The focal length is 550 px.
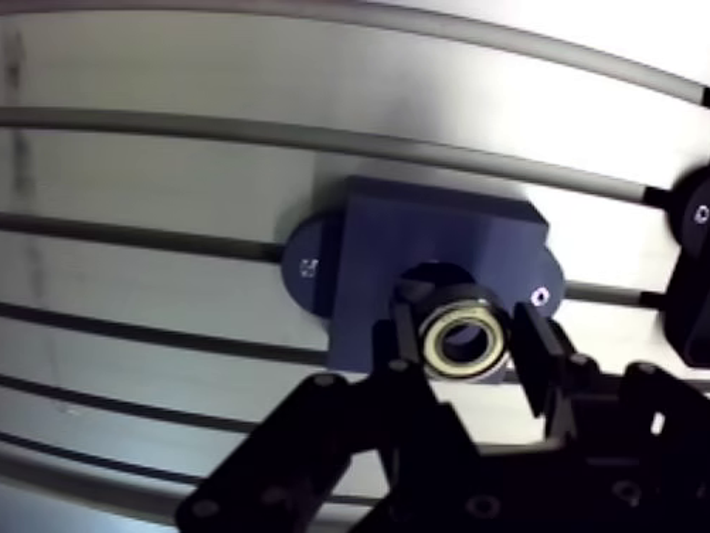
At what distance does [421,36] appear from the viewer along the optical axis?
0.185 m

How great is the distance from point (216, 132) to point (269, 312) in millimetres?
81

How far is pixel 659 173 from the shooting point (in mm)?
205

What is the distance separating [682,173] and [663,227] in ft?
0.087

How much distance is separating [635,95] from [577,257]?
0.075m

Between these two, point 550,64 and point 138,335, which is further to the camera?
point 138,335

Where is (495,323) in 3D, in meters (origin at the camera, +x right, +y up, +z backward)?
(0.046, -0.019, -0.174)

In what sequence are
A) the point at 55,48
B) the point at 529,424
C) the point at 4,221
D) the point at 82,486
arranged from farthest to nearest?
1. the point at 82,486
2. the point at 529,424
3. the point at 4,221
4. the point at 55,48

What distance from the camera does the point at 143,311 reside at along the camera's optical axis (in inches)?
9.32

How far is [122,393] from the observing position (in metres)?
0.259

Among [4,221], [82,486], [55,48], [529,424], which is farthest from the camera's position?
[82,486]

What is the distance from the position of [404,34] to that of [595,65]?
0.080 metres

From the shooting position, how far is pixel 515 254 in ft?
0.646

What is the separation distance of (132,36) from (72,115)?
0.152 ft

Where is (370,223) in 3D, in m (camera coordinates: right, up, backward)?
(0.005, 0.015, -0.192)

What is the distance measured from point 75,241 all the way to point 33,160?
4.2cm

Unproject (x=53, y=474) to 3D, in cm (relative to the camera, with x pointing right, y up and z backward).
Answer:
(-19.5, -13.2, -29.2)

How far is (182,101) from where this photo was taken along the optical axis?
195 millimetres

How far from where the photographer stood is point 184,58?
0.188 m

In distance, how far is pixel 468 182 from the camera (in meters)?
0.210

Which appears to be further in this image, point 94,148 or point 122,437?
point 122,437

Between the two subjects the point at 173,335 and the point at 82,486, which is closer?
the point at 173,335

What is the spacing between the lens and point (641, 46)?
0.596ft
